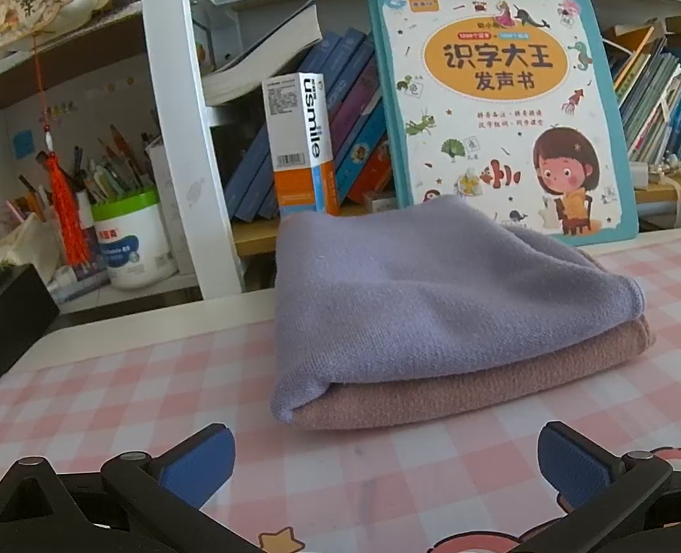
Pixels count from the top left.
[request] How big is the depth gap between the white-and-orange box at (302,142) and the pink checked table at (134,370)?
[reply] approx. 3.5 in
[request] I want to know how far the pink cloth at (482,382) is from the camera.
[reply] approx. 8.2 in
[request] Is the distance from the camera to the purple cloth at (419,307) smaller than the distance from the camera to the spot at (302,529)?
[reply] no
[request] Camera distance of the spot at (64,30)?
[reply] approx. 14.6 in
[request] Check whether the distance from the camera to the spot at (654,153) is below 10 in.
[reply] no
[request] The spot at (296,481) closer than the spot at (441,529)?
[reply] no
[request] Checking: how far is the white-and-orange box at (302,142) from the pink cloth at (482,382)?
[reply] approx. 11.0 in
